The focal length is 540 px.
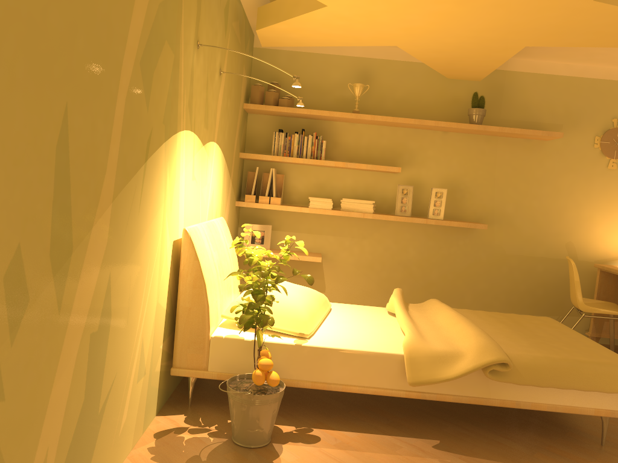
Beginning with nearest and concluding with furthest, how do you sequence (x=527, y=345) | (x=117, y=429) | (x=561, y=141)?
(x=117, y=429) < (x=527, y=345) < (x=561, y=141)

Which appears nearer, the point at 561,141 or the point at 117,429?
the point at 117,429

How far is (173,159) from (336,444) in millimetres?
1479

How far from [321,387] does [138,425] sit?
0.85 m

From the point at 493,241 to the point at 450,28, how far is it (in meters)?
2.16

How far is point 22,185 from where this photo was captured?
3.91 ft

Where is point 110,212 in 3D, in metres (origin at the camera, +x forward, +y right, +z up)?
(1.72, -0.64, 0.06)

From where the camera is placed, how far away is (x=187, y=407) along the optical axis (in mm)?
2653

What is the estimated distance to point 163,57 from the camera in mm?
2131

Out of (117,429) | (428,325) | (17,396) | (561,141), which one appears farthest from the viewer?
(561,141)

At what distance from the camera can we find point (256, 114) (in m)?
4.65

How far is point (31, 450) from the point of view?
4.42 feet

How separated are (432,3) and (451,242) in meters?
2.39

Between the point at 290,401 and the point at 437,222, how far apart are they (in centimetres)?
218

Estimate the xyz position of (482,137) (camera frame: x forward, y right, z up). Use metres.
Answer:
(4.64, 1.51, 0.82)

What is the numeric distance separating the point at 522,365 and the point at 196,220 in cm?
185

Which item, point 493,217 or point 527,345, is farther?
point 493,217

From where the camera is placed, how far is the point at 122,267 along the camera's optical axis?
6.17ft

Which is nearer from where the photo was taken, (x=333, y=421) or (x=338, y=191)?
(x=333, y=421)

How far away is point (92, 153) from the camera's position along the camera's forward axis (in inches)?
60.8

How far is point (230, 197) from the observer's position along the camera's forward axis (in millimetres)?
4143

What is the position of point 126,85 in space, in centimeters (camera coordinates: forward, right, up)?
(176, -60, 48)

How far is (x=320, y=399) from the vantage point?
115 inches
